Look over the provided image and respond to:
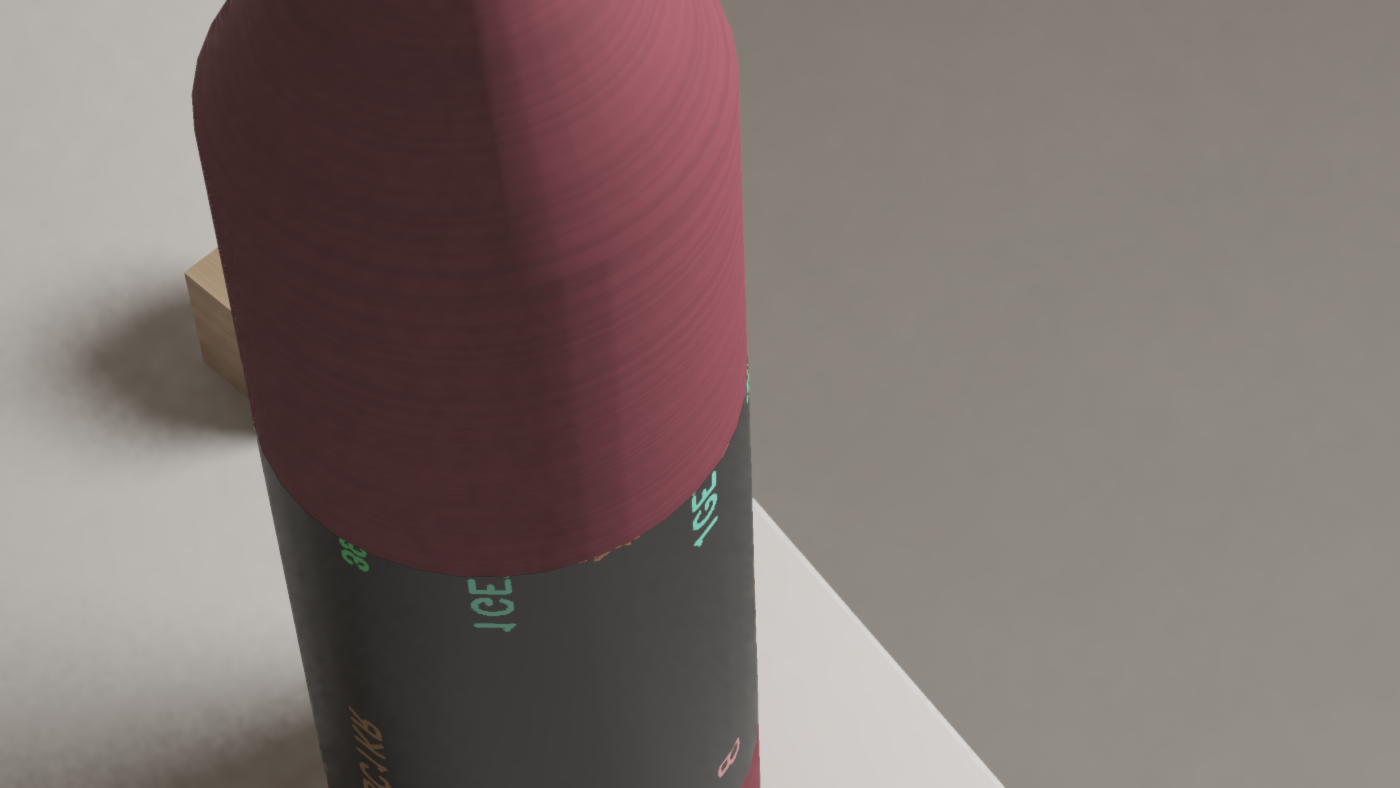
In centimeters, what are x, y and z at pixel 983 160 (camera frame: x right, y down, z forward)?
(13.1, -10.8, 179.0)

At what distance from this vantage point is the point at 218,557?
850 mm

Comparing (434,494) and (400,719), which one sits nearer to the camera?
(434,494)

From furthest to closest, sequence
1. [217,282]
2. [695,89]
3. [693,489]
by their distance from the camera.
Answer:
1. [217,282]
2. [693,489]
3. [695,89]

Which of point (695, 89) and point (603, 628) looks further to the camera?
point (603, 628)

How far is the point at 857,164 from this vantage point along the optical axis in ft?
5.875

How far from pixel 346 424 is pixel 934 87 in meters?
1.207

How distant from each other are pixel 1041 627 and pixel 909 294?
187 millimetres

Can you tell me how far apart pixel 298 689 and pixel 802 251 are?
3.117 ft

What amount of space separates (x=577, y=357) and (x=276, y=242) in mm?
51

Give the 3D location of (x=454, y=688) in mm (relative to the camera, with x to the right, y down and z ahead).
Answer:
(-44, 52, 688)

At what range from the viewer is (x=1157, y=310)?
1735 mm

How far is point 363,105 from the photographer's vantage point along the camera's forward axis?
1.918ft

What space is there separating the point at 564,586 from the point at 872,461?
1031 mm

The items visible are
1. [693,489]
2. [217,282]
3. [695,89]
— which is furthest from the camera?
[217,282]

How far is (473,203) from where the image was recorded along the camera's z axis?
58.9cm

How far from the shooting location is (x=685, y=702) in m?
0.714

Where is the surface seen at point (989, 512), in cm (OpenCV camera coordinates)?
(12.5, 5.1, 167.1)

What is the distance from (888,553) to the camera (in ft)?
5.447

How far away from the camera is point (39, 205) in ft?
2.990

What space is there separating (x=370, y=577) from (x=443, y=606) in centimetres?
1.4

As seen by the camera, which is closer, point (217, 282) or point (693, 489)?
point (693, 489)

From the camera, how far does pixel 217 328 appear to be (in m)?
0.862
